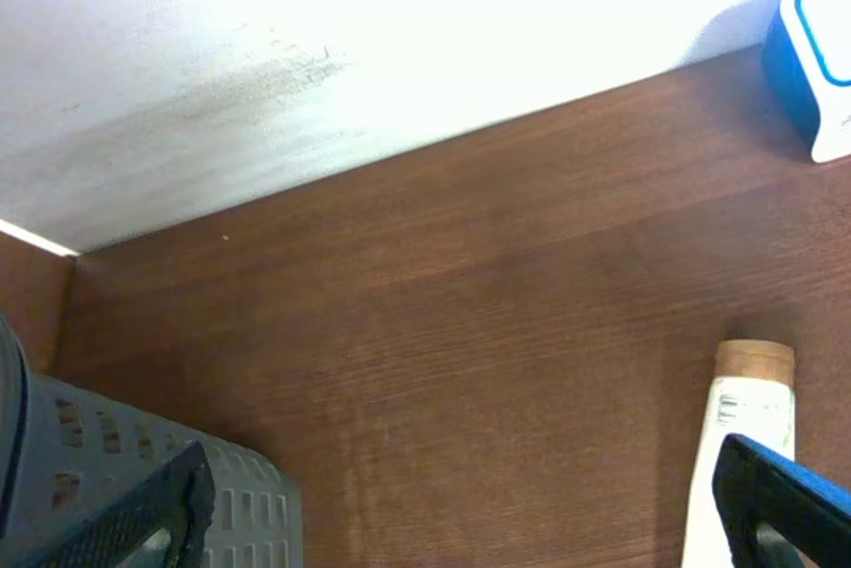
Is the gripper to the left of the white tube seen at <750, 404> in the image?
yep

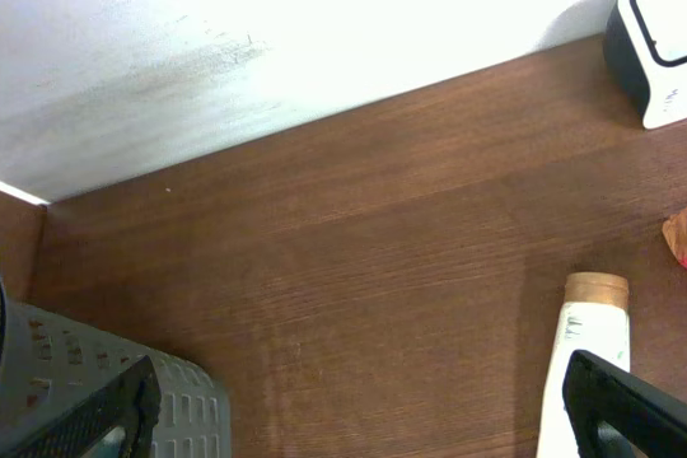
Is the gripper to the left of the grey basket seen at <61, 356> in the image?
nope

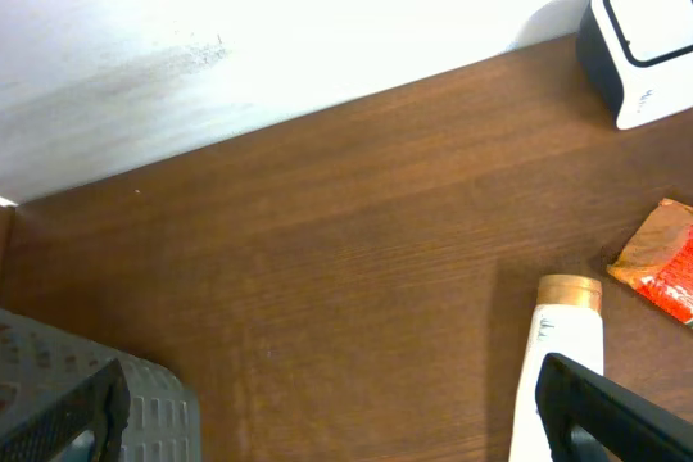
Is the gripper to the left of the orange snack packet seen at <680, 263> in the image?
yep

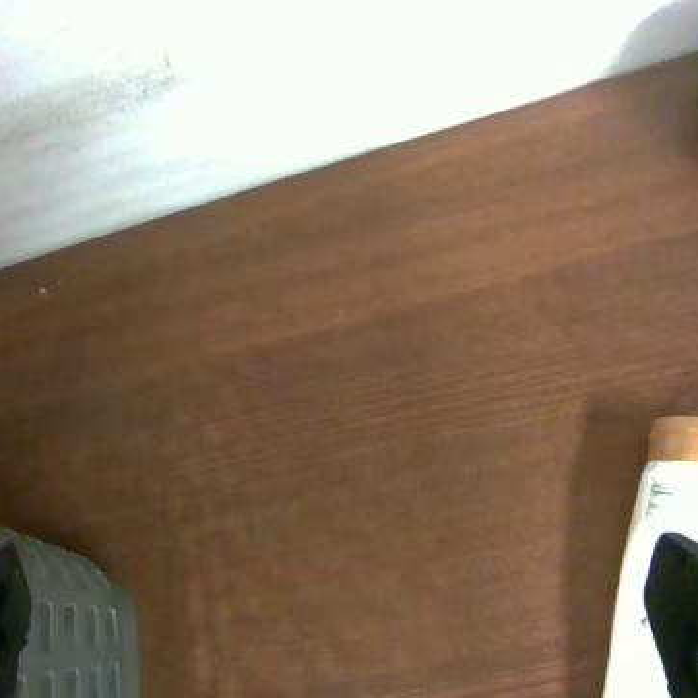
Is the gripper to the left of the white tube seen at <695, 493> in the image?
yep

